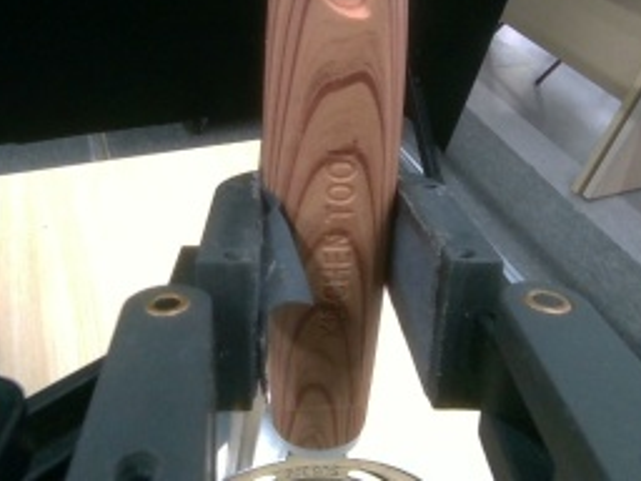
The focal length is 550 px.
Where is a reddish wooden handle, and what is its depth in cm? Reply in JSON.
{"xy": [334, 28], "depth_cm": 8.2}
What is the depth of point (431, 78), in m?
1.715
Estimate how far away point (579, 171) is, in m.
1.790
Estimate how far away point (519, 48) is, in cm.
244.2
